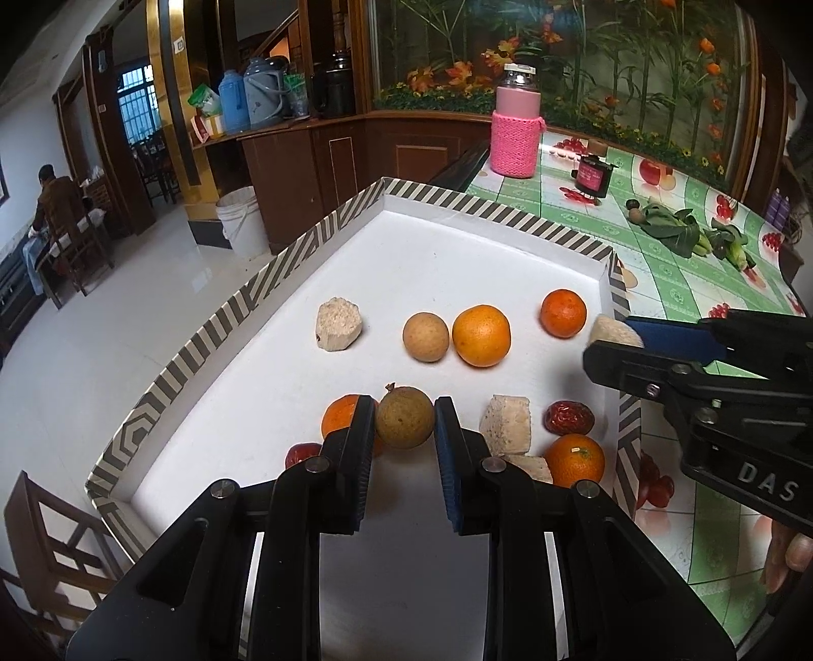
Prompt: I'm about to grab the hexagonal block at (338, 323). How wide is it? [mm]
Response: 27 mm

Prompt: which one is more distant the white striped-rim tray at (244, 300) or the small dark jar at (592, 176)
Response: the small dark jar

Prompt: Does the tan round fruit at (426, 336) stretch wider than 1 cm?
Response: yes

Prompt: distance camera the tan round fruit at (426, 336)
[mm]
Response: 167 mm

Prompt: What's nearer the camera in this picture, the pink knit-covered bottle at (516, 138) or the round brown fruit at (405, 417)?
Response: the round brown fruit

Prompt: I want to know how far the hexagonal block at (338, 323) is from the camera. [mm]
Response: 174 mm

